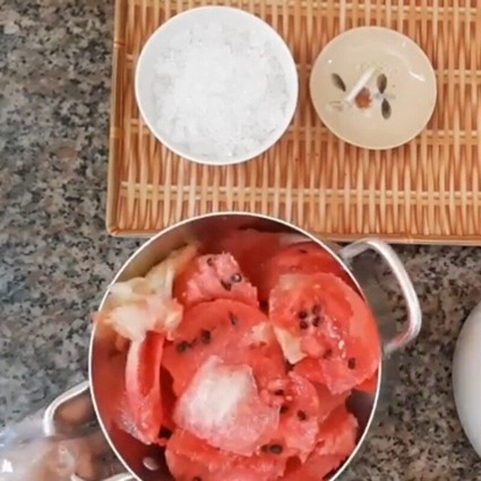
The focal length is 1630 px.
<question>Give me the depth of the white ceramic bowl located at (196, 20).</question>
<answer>1.178 metres</answer>
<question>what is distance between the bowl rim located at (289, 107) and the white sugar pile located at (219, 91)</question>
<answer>0.052 metres</answer>
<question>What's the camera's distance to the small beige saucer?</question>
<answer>1.197 metres</answer>
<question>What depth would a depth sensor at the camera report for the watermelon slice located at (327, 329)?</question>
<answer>1.077 metres</answer>
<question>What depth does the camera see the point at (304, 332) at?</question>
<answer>1.075 metres</answer>
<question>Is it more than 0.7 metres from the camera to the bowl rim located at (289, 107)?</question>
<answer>yes</answer>
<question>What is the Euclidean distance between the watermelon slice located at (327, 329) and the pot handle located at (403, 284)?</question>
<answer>0.069 metres</answer>
